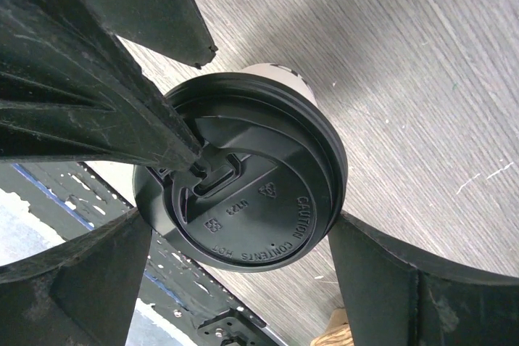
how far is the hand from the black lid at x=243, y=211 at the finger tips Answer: 2.7 cm
